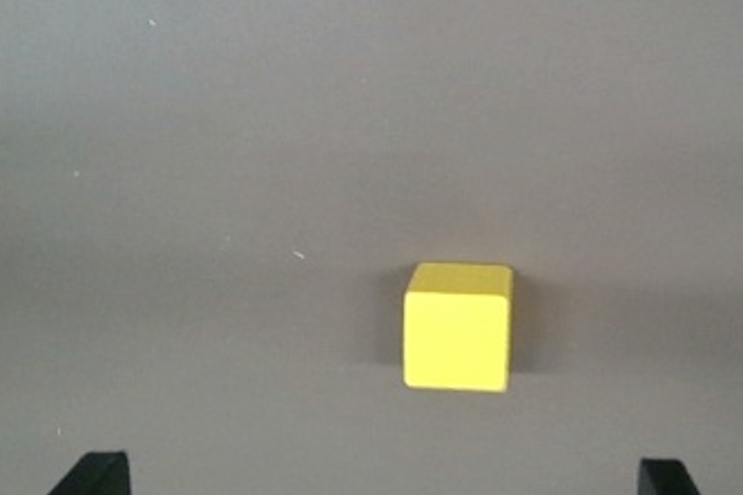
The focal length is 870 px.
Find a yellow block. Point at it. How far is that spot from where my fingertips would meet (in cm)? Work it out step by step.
Where the fingertips would meet: pixel (392, 480), depth ≈ 16.4 cm
Yellow block: pixel (458, 326), depth ≈ 41.7 cm
Forward = object depth - fingertip depth = 41.7 - 16.4 = 25.3 cm
Right of the fingertips ≈ 1.5 cm
Down from the fingertips ≈ 1.8 cm
Straight-line distance = √(forward² + right² + down²) = √(25.3² + 1.5² + 1.8²) = 25.4 cm
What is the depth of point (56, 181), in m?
0.479
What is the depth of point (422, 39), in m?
0.442
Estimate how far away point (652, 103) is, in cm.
43.6
